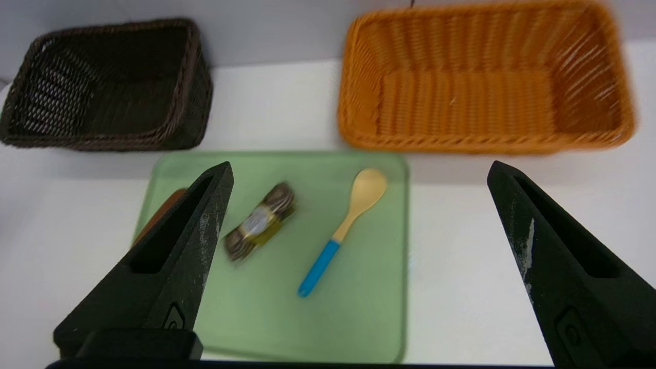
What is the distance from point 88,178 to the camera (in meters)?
0.54

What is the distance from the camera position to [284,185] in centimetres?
43.4

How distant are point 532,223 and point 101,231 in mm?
577

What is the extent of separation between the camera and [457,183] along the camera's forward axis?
419 mm

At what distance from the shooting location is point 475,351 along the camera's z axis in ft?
1.14

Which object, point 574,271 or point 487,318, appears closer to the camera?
point 574,271

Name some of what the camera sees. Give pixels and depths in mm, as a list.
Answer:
- food (261, 221): 414 mm

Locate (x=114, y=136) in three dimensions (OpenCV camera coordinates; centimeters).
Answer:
(-28.2, -6.6, 42.9)

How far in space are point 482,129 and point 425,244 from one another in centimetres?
16.7

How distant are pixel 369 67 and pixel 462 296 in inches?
12.22

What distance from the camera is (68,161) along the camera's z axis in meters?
0.56

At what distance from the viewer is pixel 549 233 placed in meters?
0.08

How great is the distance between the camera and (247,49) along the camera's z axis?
525 mm

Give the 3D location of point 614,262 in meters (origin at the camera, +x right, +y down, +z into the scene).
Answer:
(0.062, 0.016, 0.072)

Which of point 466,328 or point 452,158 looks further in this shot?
point 452,158

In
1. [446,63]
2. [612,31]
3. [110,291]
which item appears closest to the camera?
[110,291]

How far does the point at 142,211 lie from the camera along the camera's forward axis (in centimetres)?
49.6

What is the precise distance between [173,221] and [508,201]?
0.316ft
